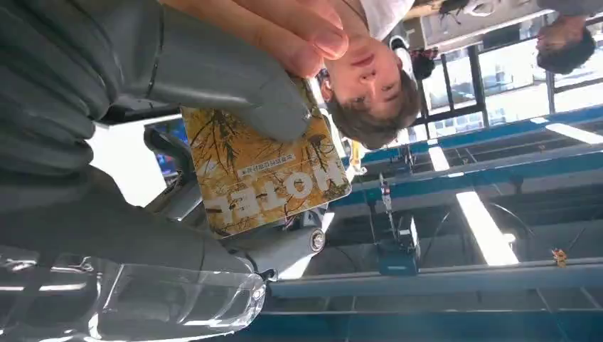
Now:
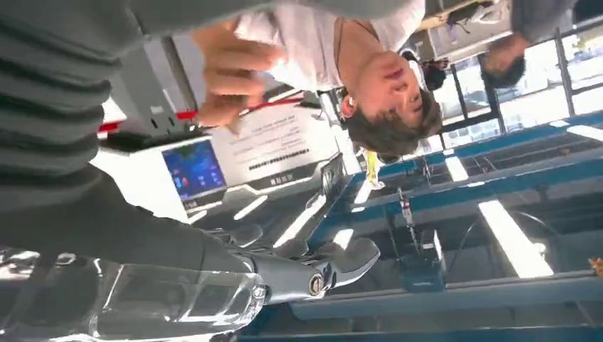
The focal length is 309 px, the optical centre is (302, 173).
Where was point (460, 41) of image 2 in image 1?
[451, 32]
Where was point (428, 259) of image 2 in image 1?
[404, 245]
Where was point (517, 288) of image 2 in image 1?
[485, 274]
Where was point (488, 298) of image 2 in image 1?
[458, 283]
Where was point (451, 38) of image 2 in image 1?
[442, 27]
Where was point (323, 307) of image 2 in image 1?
[301, 286]
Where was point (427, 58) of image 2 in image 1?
[417, 46]
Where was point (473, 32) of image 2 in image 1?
[464, 23]
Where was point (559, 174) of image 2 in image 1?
[535, 169]
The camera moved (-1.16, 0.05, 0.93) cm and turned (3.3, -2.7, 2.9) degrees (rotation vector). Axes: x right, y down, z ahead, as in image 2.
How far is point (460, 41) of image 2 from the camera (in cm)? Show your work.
Match in image 1: (451, 32)
Lens distortion: small
Without the rotation = (451, 32) rotated by (-3.3, 2.7, -2.9) degrees = (458, 42)
Parallax in x = 458 - 460 = -2 px, too small to triangulate
Depth by eye ~ 232.8 cm
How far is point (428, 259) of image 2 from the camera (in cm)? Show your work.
Match in image 1: (404, 245)
Lens distortion: small
Without the rotation = (404, 245) rotated by (-3.3, 2.7, -2.9) degrees = (426, 260)
Parallax in x = 426 - 428 = -2 px, too small to triangulate
Depth by eye ~ 192.1 cm
